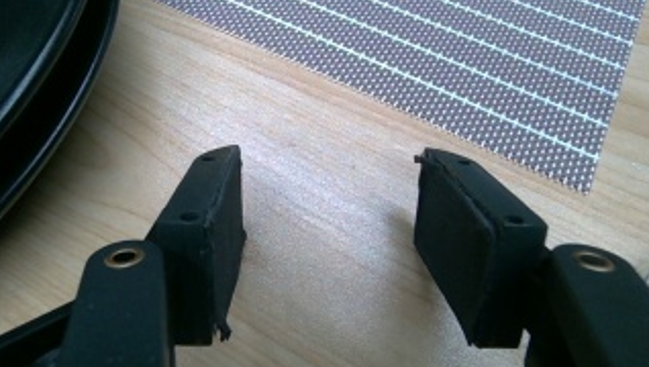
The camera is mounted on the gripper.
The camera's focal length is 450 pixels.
Depth reading at the spot at pixel (62, 270) (inches)?
approx. 4.0 inches
What depth would a depth sensor at the camera report for the spot at pixel (233, 221) (inches)?
approx. 3.4 inches
What is the distance between the camera and the spot at pixel (9, 257) (inches)?
approx. 4.0 inches
Is the spot at pixel (15, 98) out past 1.3 inches from the camera? Answer yes or no.
yes
Give the depth of the spot at pixel (98, 66) relative to the camera. (Unit: inches)
approx. 3.9 inches
Guess how far the spot at pixel (388, 310) is from the lens. (Unit: inches)
approx. 4.0 inches
From the spot at pixel (388, 310), how far is the spot at pixel (15, 98) (inches)?
approx. 3.5 inches
Estimate the real-world distance between the spot at pixel (505, 345) and the spot at pixel (9, 257). (Unit: inches)
approx. 4.3 inches
